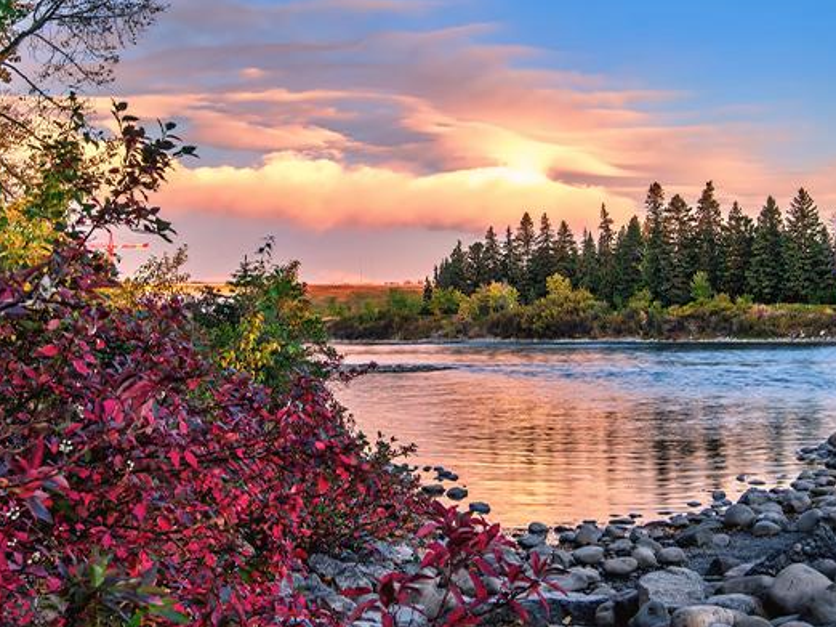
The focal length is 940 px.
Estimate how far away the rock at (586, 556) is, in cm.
1133.6
